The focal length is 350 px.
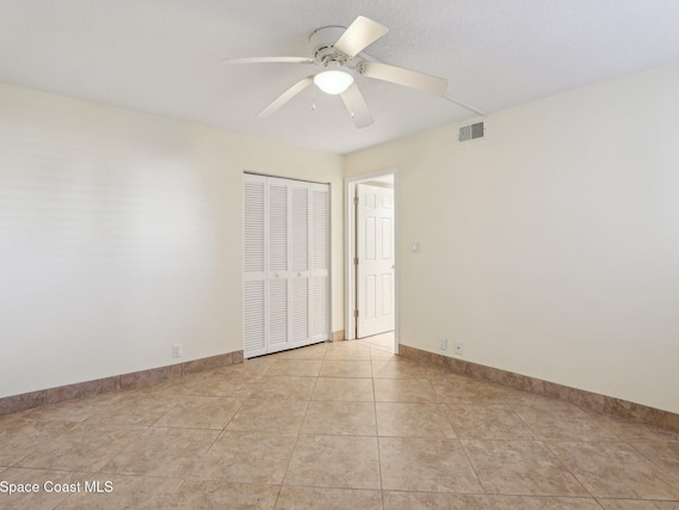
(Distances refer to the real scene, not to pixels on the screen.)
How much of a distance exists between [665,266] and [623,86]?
132 centimetres

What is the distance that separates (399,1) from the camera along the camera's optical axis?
1729 millimetres

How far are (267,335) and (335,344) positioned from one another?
0.94 meters

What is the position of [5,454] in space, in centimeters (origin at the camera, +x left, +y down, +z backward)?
(202, 120, -205)

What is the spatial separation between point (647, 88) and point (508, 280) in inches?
65.9

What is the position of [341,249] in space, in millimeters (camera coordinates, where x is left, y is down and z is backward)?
(-30, -80, -4693)

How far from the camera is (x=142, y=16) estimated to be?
182 centimetres

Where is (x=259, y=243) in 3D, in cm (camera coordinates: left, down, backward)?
(93, -14, -398)

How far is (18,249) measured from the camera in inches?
101

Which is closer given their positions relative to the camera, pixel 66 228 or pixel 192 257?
pixel 66 228

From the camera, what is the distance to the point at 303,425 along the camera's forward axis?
2.44 metres

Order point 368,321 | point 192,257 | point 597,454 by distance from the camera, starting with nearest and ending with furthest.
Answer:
point 597,454
point 192,257
point 368,321

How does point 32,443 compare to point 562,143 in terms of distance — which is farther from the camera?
point 562,143

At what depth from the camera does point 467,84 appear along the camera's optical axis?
8.66 ft

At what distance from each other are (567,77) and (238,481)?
3.41 meters

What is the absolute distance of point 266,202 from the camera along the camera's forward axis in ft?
13.2

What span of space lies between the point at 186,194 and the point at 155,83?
110cm

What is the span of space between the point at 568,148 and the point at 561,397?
6.59ft

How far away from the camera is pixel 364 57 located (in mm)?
2039

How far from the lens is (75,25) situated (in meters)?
1.88

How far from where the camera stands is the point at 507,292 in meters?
3.17

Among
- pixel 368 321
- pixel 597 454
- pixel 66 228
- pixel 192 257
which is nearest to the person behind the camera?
pixel 597 454

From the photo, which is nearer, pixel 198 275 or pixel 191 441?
pixel 191 441
